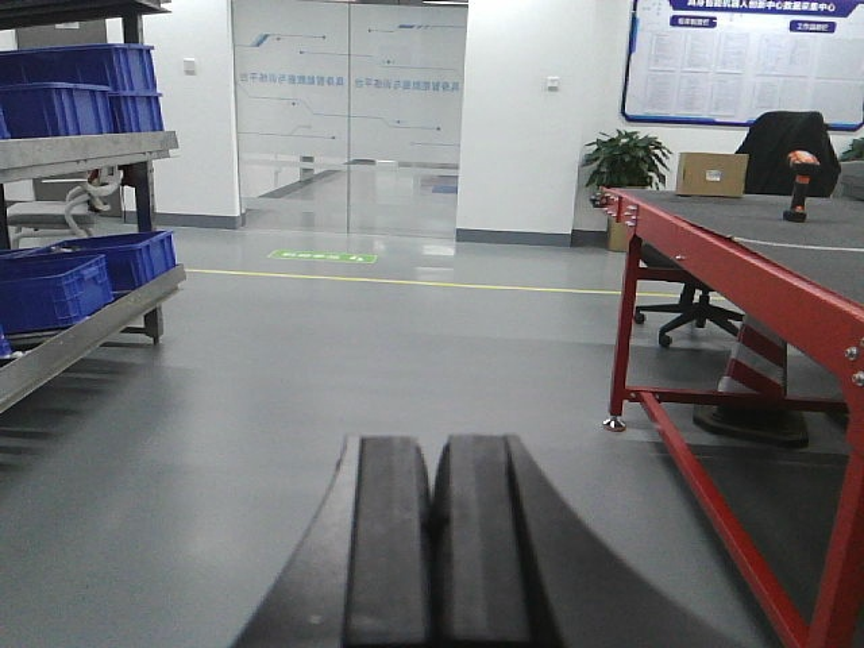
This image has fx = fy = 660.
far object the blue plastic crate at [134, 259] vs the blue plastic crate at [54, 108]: The blue plastic crate at [134, 259]
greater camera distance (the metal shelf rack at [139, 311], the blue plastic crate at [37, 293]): The metal shelf rack
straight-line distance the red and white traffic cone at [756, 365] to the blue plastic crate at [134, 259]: 86.6 in
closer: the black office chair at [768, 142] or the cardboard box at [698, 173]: The cardboard box
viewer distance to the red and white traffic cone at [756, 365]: 88.5 in
